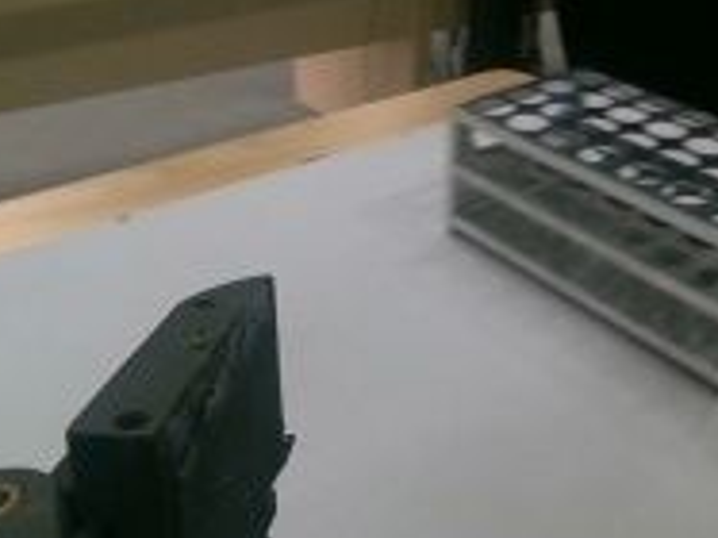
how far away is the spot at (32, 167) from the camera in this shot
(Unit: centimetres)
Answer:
210.8
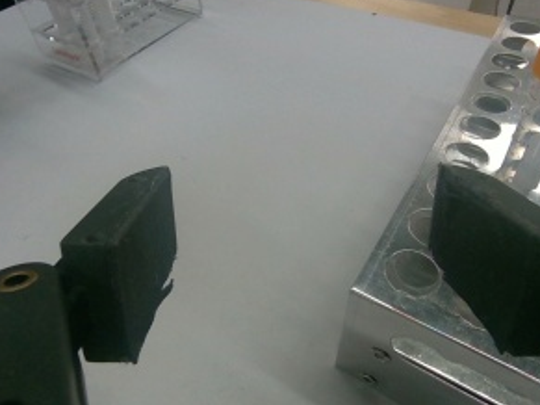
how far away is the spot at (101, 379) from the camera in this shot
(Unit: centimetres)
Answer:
19.3
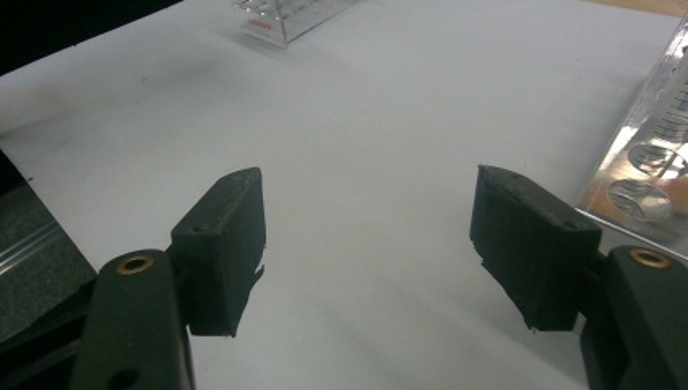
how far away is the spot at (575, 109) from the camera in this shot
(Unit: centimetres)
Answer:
26.5
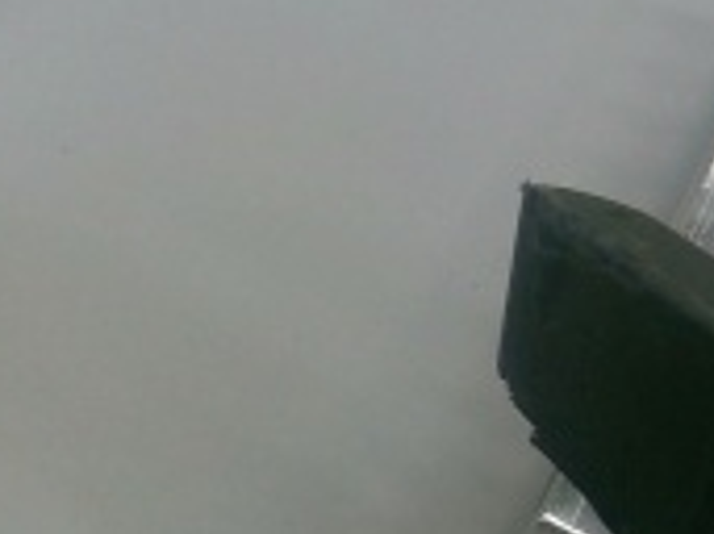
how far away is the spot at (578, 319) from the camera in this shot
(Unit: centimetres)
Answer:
9.6
